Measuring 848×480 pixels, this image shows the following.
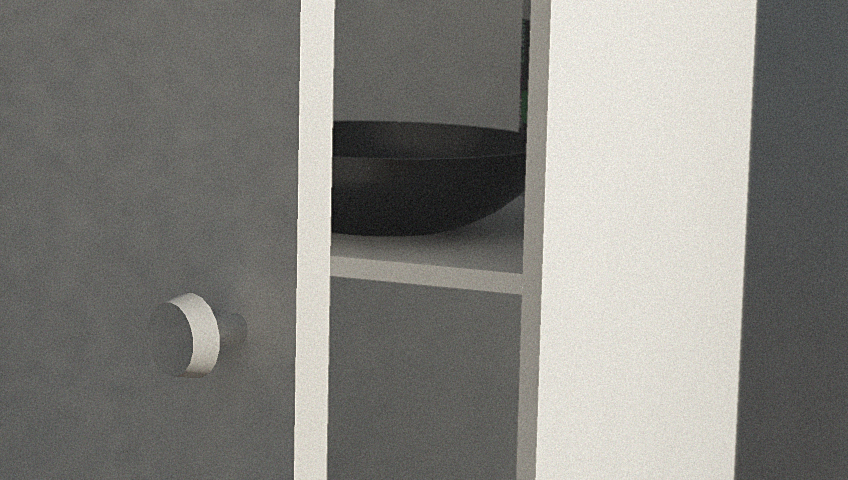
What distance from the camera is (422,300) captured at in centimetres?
115.8

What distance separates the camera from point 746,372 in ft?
7.186

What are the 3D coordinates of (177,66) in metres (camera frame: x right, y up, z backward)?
(-0.082, 0.058, -0.724)

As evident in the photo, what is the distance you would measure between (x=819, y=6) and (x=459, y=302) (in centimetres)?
96.9

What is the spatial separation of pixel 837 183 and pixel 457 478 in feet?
3.019

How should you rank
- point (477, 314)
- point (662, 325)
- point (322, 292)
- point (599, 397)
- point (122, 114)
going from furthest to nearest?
1. point (477, 314)
2. point (662, 325)
3. point (599, 397)
4. point (122, 114)
5. point (322, 292)

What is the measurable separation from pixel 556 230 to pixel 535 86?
57 millimetres

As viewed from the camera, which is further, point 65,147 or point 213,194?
point 65,147

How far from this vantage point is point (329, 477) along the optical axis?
3.918ft

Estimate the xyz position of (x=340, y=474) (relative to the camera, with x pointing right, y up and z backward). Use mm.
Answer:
(-46, -128, -1191)

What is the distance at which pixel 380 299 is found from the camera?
116.7cm

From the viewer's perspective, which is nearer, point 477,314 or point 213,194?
point 213,194

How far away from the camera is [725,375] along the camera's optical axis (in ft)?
3.516

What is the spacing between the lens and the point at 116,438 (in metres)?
0.769

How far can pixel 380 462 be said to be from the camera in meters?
1.181

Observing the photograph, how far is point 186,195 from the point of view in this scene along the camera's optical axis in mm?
727

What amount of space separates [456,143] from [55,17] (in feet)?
0.808
